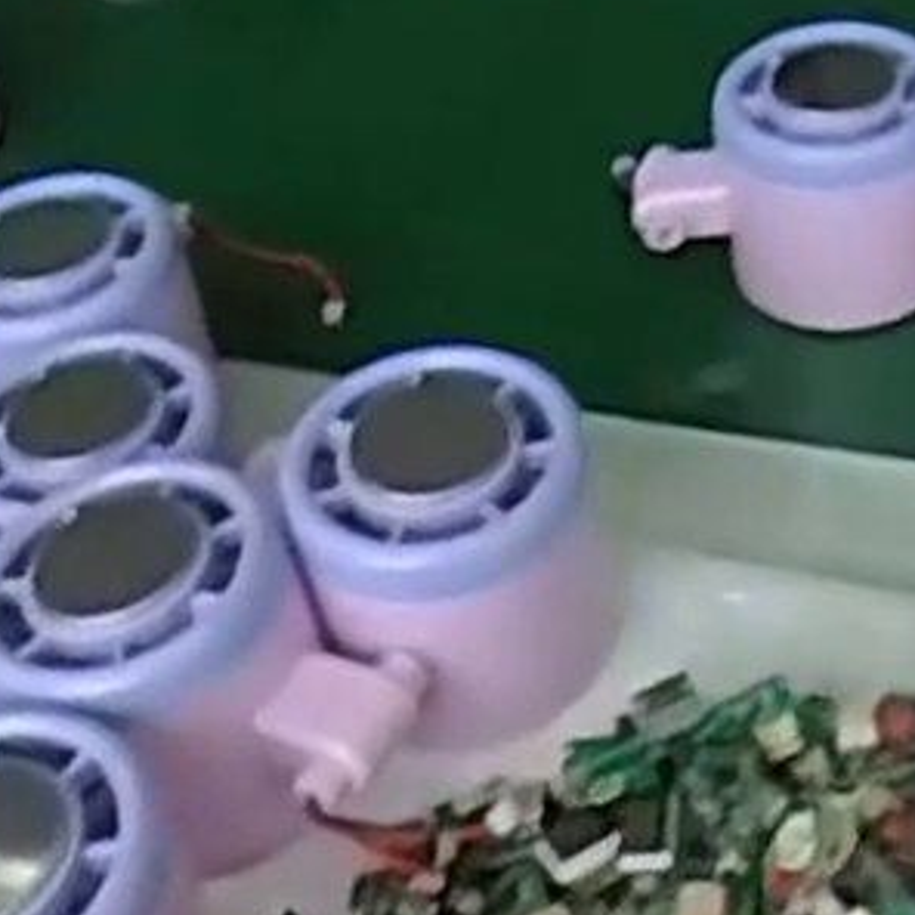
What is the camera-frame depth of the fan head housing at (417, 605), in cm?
37.1
